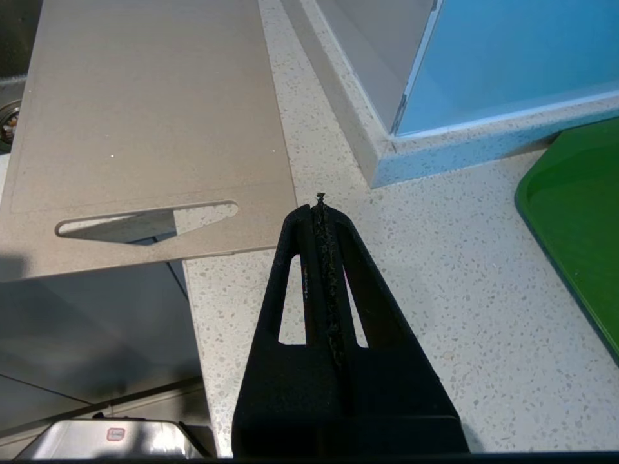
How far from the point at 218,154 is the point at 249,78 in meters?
0.106

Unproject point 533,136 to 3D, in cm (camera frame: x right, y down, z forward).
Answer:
(19.4, -8.3, 37.5)

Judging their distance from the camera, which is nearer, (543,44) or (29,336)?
(543,44)

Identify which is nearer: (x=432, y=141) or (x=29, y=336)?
(x=432, y=141)

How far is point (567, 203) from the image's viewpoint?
1.231 feet

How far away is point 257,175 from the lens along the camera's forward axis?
0.376 meters

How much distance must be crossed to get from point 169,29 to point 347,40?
0.697 ft

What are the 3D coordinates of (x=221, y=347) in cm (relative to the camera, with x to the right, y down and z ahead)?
(-6.2, 8.1, 28.7)

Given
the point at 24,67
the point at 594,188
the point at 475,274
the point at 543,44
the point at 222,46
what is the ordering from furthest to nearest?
the point at 24,67, the point at 222,46, the point at 594,188, the point at 475,274, the point at 543,44

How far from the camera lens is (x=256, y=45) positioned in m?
0.461

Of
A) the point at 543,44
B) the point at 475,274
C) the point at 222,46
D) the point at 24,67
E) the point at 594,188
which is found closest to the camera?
the point at 543,44

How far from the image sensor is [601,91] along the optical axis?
37.0cm

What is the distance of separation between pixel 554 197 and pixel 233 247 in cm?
28.3

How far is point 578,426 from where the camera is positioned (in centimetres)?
28.5

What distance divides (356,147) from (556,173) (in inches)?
6.87

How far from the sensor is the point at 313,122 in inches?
16.39

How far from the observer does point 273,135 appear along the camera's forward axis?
40.1 cm

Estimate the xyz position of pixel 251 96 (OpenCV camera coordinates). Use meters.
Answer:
(-0.060, -0.139, 0.423)

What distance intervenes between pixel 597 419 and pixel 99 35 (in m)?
0.570

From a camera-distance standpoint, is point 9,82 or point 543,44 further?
point 9,82

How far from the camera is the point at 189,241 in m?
0.337

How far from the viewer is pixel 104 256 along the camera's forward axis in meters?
0.326

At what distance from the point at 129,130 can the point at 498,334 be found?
36.5 cm
